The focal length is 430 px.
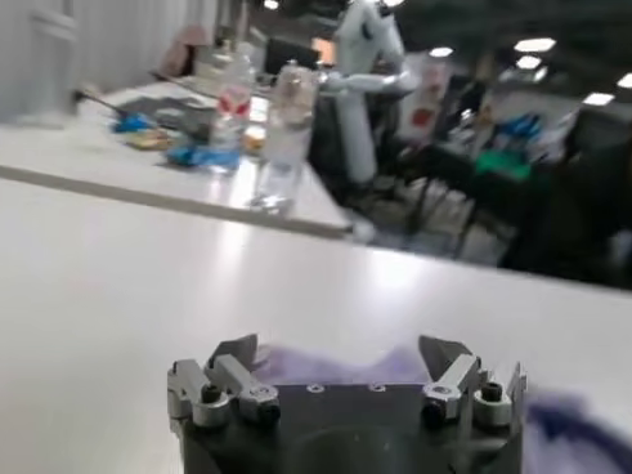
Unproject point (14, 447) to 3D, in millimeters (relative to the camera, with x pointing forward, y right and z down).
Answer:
(205, -149, 104)

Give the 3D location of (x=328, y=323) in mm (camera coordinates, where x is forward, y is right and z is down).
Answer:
(385, 12, 79)

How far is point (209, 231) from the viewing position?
0.510m

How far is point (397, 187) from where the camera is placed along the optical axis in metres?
4.275

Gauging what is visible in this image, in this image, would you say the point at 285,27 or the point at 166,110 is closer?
the point at 166,110

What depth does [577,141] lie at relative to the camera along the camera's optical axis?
1.572 m

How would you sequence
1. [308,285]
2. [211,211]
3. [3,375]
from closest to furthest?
[3,375], [308,285], [211,211]

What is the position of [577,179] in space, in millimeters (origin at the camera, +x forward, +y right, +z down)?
(1296, 797, -174)

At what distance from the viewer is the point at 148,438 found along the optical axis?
0.748 ft

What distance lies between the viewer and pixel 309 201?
739mm

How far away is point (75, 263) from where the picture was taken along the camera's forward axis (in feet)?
1.219

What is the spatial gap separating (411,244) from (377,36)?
1.702 metres

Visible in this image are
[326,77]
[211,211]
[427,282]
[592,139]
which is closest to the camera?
[427,282]

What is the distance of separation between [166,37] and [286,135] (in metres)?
5.219

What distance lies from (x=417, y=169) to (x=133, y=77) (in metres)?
2.831

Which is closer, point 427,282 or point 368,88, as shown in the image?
point 427,282

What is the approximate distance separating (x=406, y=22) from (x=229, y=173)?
724.8 cm

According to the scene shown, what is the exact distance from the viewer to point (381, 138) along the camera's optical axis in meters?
3.878

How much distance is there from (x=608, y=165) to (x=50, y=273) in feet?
4.729

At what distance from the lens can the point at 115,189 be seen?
1.882 ft

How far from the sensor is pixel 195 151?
2.596 feet

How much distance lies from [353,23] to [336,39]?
13.1cm

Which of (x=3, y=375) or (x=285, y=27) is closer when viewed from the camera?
(x=3, y=375)
